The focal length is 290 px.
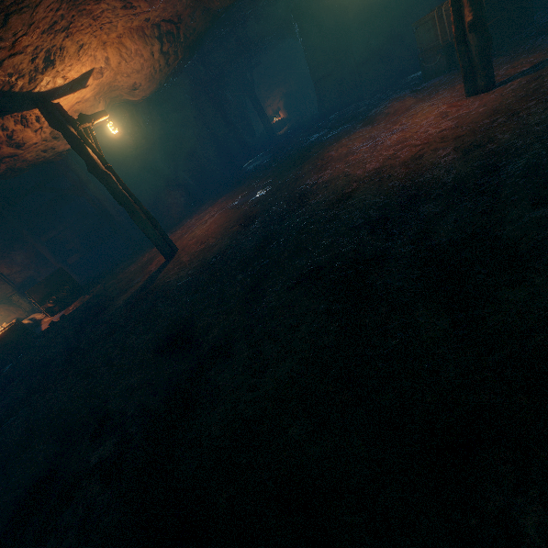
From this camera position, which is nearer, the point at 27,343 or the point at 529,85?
the point at 529,85

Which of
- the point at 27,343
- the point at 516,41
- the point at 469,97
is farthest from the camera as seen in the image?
the point at 27,343

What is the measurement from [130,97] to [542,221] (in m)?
12.5

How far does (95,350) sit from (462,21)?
32.2 ft

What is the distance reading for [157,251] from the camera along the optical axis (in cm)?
1062

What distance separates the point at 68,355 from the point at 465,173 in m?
8.66

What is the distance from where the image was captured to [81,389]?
494 centimetres

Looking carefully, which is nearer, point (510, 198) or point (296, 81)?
point (510, 198)

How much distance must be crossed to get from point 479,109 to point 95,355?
8840 mm

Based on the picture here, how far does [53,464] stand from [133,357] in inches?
66.0

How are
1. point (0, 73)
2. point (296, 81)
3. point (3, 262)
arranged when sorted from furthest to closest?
point (296, 81), point (3, 262), point (0, 73)

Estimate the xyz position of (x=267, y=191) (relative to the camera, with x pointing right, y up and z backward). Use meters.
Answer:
(-0.20, 2.49, -8.95)

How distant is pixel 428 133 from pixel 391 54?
31.7 feet

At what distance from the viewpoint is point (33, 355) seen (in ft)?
26.6

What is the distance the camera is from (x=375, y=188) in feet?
17.9

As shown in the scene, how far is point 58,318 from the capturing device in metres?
10.7

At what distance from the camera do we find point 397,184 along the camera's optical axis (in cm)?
518

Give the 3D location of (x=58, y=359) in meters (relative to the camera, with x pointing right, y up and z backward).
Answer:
(-5.21, -2.06, -7.04)

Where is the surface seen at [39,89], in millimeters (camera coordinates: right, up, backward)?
(-5215, 4088, -6635)

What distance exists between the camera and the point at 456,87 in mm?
7797

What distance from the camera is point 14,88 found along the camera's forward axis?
6.09m

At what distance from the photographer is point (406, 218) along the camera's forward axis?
422cm

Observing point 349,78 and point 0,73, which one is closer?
point 0,73
